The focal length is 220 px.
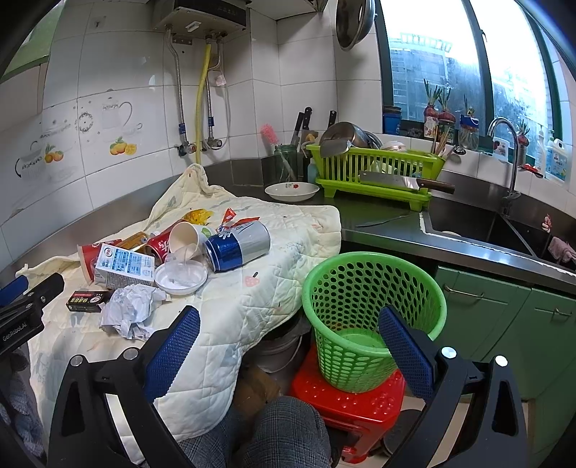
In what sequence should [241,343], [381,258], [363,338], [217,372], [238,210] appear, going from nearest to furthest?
[217,372] < [241,343] < [381,258] < [363,338] < [238,210]

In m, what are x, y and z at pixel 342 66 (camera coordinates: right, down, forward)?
(0.244, -0.785, 0.720)

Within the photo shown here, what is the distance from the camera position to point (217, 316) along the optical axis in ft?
0.954

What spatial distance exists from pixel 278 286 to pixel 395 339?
32.7 cm

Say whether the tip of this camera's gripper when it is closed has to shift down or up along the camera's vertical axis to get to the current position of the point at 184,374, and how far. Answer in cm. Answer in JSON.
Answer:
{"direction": "down", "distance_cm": 12.7}

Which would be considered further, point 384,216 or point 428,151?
point 428,151

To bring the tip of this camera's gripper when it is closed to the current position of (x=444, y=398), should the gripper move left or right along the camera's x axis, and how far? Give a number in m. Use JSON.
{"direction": "right", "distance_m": 0.047}

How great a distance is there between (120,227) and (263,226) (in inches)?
19.86

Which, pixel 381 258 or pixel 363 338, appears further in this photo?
pixel 363 338

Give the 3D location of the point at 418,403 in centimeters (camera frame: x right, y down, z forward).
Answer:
(52.5, 63.3, 60.2)

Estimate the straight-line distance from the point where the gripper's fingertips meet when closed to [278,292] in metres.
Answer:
0.283

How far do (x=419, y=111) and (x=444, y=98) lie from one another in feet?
0.481

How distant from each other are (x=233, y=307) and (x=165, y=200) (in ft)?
1.710

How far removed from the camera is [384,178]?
599 millimetres

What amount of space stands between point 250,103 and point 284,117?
23.8 centimetres

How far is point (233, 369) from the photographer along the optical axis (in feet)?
0.985

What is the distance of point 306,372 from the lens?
1.570 feet

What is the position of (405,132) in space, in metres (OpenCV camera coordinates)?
(0.530, -0.502, 0.794)

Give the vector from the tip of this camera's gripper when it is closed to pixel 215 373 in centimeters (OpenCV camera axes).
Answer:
(-10.1, 14.4, 13.2)

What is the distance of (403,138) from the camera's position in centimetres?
77.3

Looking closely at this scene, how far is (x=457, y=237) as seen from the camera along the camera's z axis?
45.5 cm

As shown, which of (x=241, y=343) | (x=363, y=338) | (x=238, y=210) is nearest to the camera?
(x=241, y=343)

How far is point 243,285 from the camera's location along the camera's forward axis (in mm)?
349

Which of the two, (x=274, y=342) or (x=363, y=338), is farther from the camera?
(x=274, y=342)

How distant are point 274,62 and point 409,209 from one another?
35.31 inches

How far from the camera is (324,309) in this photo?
485 millimetres

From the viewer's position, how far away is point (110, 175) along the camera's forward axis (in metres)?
0.494
